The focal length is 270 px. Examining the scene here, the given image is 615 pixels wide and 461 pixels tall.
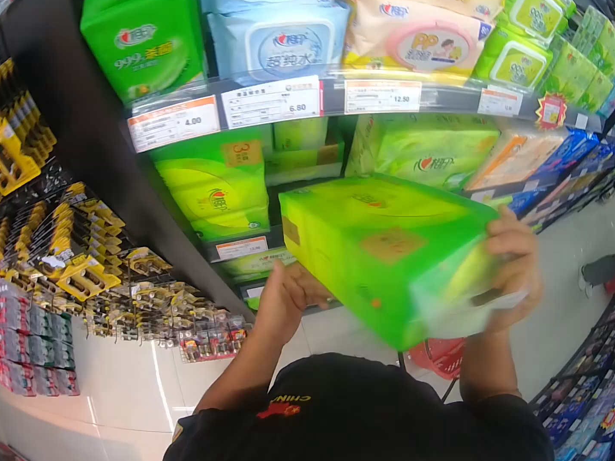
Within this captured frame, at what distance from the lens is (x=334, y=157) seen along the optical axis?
0.49 m

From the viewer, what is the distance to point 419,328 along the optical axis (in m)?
0.18

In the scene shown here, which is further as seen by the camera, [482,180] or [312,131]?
[482,180]

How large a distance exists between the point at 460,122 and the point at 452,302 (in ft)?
1.08

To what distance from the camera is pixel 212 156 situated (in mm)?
284

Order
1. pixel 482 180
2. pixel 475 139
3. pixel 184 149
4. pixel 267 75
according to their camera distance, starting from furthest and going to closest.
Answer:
pixel 482 180 → pixel 475 139 → pixel 184 149 → pixel 267 75

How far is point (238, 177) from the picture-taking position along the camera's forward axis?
0.34 meters

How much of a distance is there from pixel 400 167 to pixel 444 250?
26.4cm

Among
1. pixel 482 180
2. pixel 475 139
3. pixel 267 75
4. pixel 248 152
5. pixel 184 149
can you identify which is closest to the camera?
pixel 267 75

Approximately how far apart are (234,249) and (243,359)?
0.679 ft

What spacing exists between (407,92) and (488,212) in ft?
0.52

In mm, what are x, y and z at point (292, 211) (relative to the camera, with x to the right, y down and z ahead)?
(-18, -24, 329)

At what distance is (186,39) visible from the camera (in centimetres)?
14.6

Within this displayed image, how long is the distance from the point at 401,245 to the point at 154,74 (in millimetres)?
252

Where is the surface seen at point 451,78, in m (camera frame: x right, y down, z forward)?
(0.170, -0.185, 0.247)

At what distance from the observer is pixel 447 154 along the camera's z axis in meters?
0.41

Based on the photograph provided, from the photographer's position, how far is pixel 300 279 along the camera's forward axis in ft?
1.23

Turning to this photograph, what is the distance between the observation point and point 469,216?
0.23m

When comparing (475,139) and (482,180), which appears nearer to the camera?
(475,139)

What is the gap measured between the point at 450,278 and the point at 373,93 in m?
0.20

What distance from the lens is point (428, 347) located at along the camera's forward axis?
3.502 feet

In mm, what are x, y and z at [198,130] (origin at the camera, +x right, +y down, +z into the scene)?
(-106, -94, 226)

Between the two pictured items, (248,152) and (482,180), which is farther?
(482,180)
